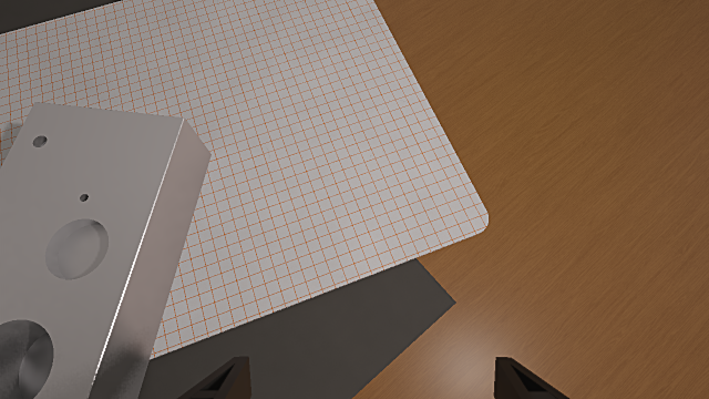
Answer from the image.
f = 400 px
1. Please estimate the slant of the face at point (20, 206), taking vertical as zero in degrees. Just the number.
90
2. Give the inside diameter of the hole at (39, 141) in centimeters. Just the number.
0.9
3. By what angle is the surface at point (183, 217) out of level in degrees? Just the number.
90
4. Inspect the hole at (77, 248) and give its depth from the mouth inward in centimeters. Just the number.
1.0
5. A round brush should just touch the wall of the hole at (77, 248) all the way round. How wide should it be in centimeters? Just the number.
3.7
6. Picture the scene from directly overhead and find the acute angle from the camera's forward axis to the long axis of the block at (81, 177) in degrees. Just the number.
11
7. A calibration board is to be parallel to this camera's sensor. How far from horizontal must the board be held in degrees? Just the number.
22
